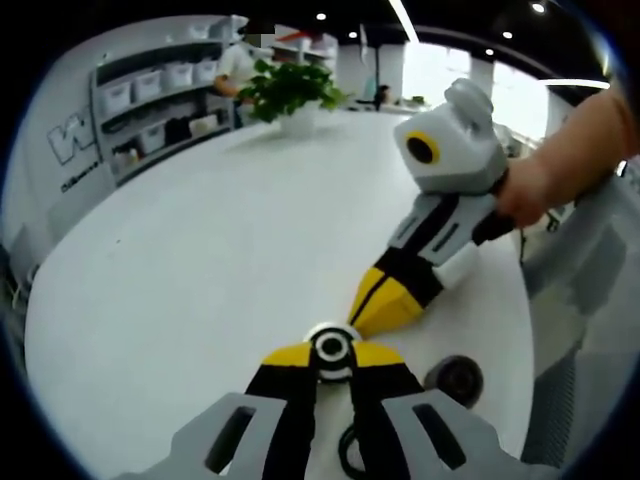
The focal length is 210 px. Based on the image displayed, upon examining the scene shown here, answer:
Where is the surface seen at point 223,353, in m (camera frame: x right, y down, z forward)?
(-0.079, 0.083, 0.134)

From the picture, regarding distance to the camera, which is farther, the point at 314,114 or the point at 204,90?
the point at 204,90

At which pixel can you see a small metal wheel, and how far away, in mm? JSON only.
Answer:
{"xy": [332, 348], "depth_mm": 124}

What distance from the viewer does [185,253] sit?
0.732 feet

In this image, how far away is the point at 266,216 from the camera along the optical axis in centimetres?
27.4

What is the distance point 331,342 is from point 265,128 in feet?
3.47

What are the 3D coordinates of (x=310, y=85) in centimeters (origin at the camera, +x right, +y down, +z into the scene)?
(-5.1, -49.5, 52.0)

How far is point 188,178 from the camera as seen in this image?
17.34 inches

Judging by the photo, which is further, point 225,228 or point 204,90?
point 204,90

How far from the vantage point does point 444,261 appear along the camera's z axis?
0.11 metres

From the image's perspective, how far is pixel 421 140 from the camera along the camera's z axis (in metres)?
0.12

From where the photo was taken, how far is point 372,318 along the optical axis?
5.09 inches

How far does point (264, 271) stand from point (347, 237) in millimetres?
97

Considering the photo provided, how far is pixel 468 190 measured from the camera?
119 mm

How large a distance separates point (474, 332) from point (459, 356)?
0.149 feet

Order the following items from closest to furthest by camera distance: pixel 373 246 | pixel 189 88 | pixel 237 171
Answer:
pixel 373 246, pixel 237 171, pixel 189 88

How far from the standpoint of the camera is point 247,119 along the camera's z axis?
1051 mm

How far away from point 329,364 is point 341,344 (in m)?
0.02
